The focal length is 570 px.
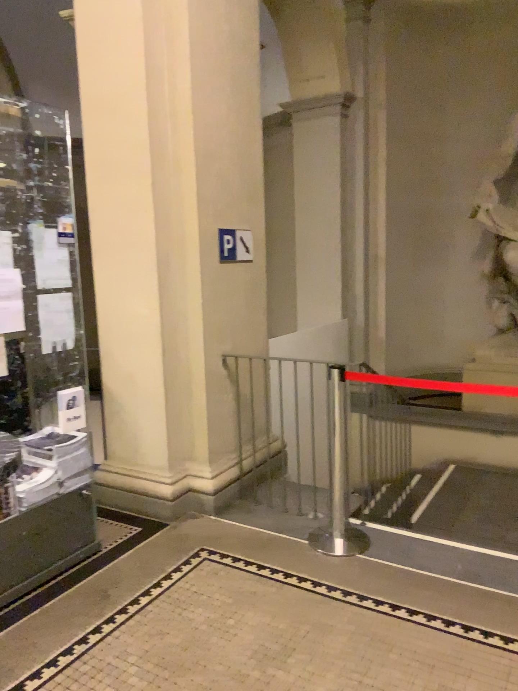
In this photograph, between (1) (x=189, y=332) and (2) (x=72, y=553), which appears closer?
(2) (x=72, y=553)

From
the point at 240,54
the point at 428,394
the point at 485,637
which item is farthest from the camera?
the point at 240,54

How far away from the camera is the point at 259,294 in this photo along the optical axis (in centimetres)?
420

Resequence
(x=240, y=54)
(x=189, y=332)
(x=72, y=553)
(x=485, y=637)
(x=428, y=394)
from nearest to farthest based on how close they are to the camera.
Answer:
(x=485, y=637) < (x=428, y=394) < (x=72, y=553) < (x=189, y=332) < (x=240, y=54)

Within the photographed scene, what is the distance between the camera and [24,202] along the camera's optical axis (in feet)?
9.07

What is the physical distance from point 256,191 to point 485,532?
10.0ft

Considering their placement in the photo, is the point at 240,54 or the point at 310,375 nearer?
the point at 310,375

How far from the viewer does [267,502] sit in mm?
3787

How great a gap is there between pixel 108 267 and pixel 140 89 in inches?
42.7

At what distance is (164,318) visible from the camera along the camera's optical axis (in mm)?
3527

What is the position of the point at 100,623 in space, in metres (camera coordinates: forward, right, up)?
(2.54, -0.70, -1.27)

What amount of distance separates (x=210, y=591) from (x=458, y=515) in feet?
8.54

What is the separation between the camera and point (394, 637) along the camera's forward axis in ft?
7.89

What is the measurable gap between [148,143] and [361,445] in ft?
7.35

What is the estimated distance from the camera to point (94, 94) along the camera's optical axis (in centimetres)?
351

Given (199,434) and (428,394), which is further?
(199,434)

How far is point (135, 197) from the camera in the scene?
3.47m

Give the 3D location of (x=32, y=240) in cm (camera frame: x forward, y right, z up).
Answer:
(282, -111, 48)

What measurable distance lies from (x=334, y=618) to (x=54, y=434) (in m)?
1.74

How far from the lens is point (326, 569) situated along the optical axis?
2.92 metres

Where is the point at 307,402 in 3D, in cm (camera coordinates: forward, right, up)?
(345, 30, -39)

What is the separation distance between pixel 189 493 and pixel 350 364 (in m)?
1.36

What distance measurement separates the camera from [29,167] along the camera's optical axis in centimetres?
278
